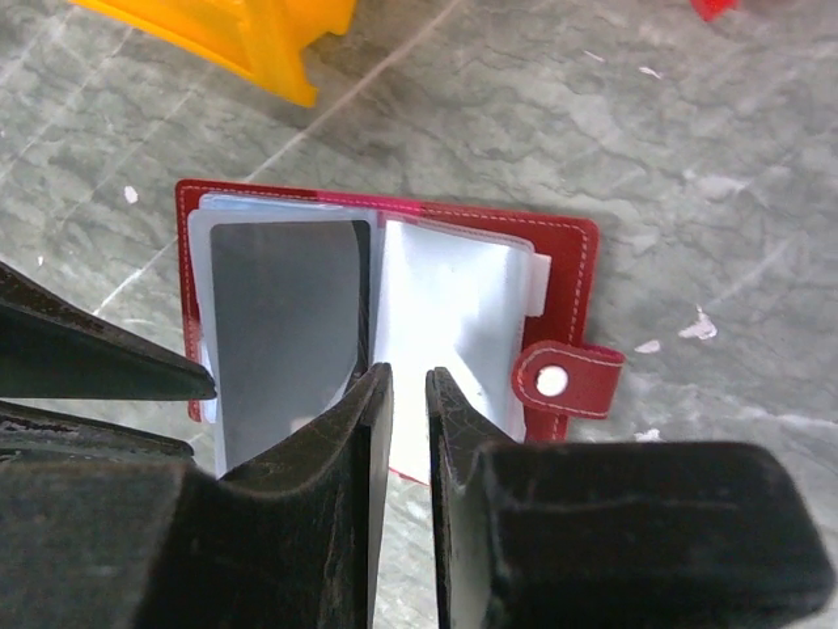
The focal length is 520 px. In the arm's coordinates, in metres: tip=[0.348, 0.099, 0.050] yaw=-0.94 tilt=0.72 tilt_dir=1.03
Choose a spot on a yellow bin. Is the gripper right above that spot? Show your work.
Yellow bin: pixel (257, 38)
Going straight down, the gripper lands at: (447, 342)
Offset right in the image: about -0.043 m
Offset up in the image: about 0.090 m
Image right, in the arm's axes = (cos(yaw), sin(yaw)) = (cos(-0.94), sin(-0.94)) = (0.590, -0.808)
Image up, in the arm's axes = (-sin(yaw), cos(yaw)) = (0.808, 0.590)
Move = offset right * image right + offset up * image up = -0.043 * (0.590, -0.808) + 0.090 * (0.808, 0.590) = (0.047, 0.088) m
Goal = tip + move = (0.348, 0.099) + (0.047, 0.088) = (0.395, 0.187) m
Length of the move = sqrt(0.047^2 + 0.088^2) = 0.100 m
Lined up (within 0.02 m)? 0.100 >= 0.02, so no
